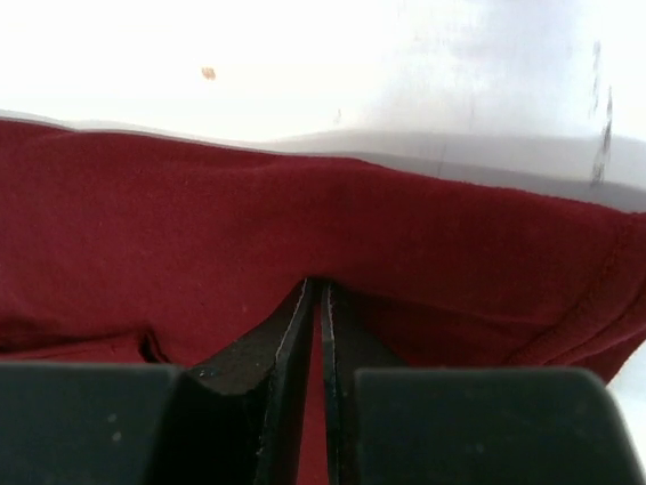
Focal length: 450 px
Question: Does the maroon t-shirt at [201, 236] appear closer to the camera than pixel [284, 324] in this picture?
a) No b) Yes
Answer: a) No

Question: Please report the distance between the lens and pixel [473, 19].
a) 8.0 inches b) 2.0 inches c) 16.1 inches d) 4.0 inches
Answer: d) 4.0 inches

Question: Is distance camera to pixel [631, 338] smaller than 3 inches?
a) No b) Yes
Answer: a) No

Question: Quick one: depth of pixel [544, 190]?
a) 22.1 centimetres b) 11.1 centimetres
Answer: b) 11.1 centimetres

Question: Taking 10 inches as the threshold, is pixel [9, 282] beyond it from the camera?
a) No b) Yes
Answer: a) No

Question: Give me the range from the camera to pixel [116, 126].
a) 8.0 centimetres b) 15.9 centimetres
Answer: b) 15.9 centimetres

